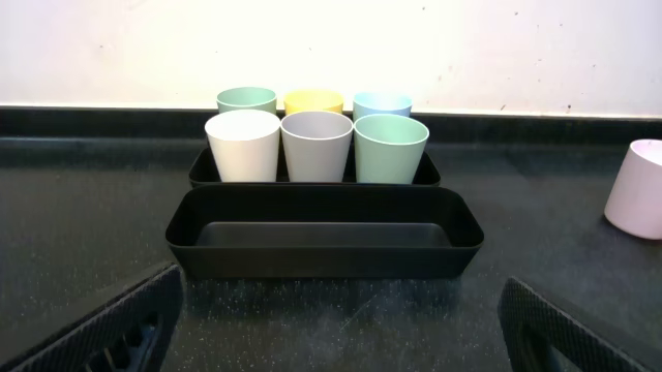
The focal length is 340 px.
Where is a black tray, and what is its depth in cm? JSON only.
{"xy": [323, 233], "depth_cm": 33.6}
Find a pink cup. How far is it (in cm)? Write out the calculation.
Location: (636, 188)
Edges: (633, 142), (633, 235)
Size in pixels = 235 − 142 = 93 px
Physical size ≈ 9.5 cm
Depth = focal length × physical size ÷ size in pixels = 340 × 9.5 ÷ 93 = 34.7 cm
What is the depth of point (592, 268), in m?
0.306
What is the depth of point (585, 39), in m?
0.441
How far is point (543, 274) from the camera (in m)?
0.299
